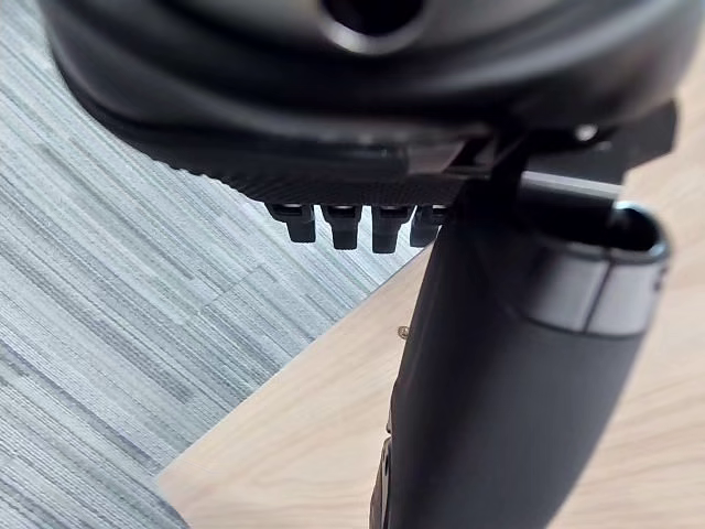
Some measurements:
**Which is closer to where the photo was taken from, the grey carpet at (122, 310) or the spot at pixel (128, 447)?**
spot at pixel (128, 447)

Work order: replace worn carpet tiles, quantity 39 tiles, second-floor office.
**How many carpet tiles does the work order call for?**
39 tiles

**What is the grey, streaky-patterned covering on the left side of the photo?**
Carpet

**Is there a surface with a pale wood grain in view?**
Yes, a surface with a pale wood grain is in view.

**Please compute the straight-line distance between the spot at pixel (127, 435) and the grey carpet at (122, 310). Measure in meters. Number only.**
0.253

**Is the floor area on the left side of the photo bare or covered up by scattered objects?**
The floor area on the left is bare.

